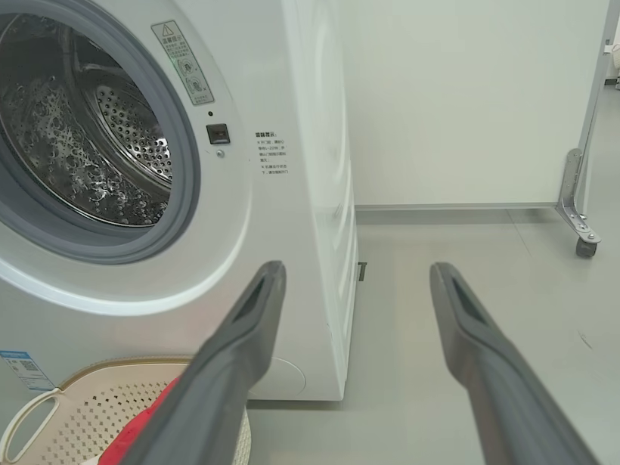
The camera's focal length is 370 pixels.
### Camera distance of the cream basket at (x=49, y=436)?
19 inches

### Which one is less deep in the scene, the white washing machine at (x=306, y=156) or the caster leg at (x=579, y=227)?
The white washing machine

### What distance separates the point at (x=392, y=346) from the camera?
27 inches

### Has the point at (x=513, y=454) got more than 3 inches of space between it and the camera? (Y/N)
N

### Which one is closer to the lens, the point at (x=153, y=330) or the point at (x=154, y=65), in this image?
The point at (x=154, y=65)

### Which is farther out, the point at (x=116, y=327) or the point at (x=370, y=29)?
The point at (x=370, y=29)

